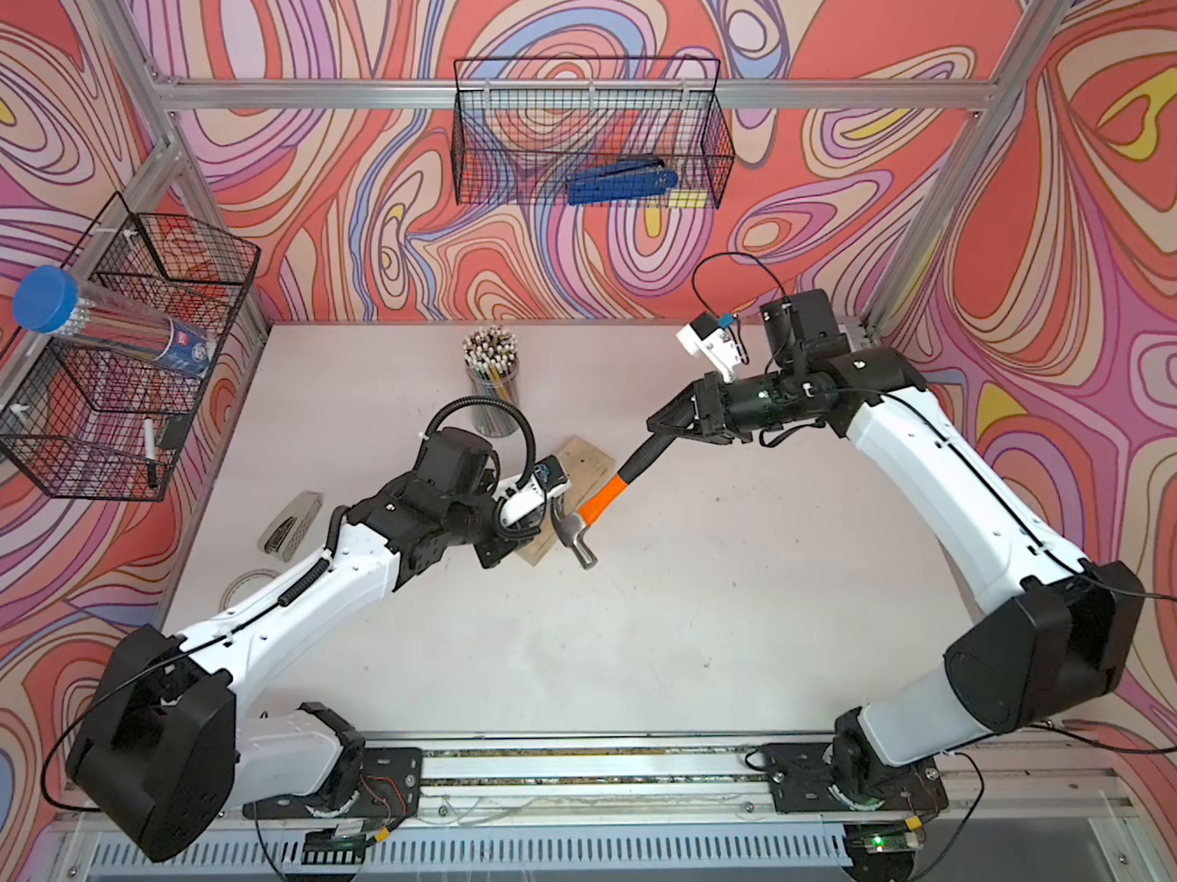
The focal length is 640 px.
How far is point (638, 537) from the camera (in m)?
0.97
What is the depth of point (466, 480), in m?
0.66
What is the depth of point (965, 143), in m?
0.98
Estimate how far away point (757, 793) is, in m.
0.74
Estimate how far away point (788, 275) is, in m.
1.20
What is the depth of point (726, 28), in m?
0.88
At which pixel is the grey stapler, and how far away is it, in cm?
(283, 531), 92.6 cm
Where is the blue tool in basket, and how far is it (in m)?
(616, 178), 0.837 m
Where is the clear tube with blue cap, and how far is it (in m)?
(49, 299), 0.631 m
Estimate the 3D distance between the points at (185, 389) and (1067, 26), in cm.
117.7
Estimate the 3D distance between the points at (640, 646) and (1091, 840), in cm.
53.0
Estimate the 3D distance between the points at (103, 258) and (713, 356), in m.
0.73
